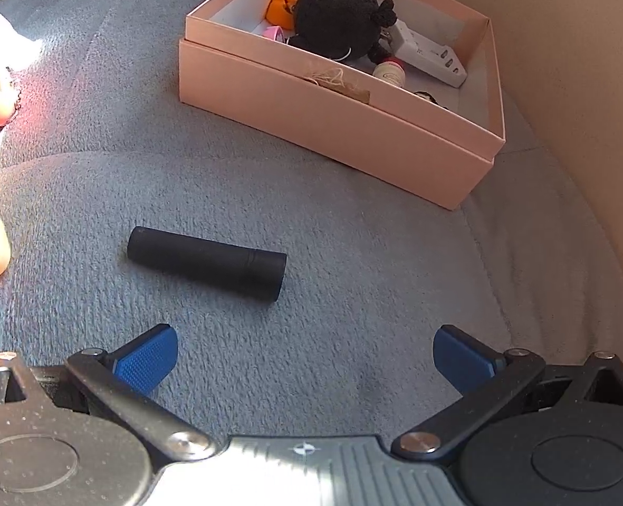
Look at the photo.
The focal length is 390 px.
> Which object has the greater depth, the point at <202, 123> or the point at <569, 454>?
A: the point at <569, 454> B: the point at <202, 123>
B
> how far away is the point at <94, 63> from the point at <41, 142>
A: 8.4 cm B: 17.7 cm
A
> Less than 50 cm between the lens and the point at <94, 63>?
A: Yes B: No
A
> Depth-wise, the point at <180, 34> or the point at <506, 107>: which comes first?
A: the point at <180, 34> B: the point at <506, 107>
A
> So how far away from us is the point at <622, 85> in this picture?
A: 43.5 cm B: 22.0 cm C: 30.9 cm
B
